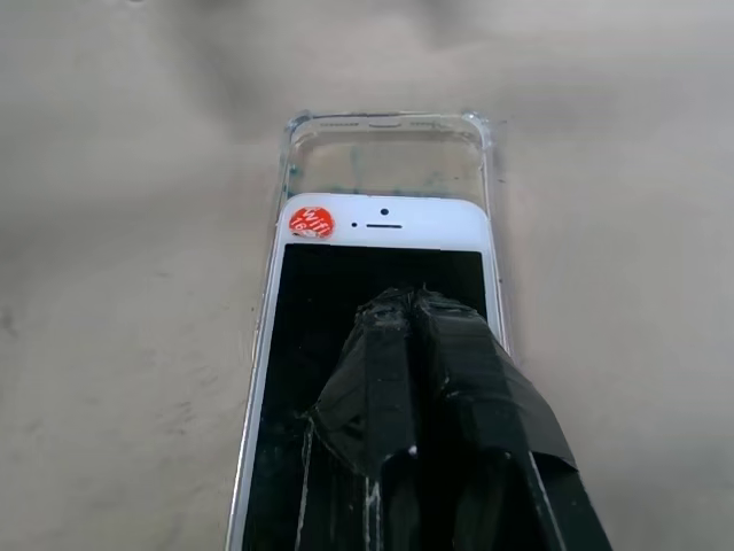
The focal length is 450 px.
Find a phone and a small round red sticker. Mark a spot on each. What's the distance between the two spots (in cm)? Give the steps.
Phone: pixel (312, 316), depth ≈ 10.9 cm
Small round red sticker: pixel (310, 222), depth ≈ 11.9 cm
Offset across the image ≈ 2.4 cm
Depth offset = 11.9 − 10.9 = 1.0 cm
Total distance = √(offset across the image² + depth offset²) = √(2.4² + 1.0²) = 2.6 cm
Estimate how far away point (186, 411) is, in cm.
10.4
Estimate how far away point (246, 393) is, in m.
0.105
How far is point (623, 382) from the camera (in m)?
0.103
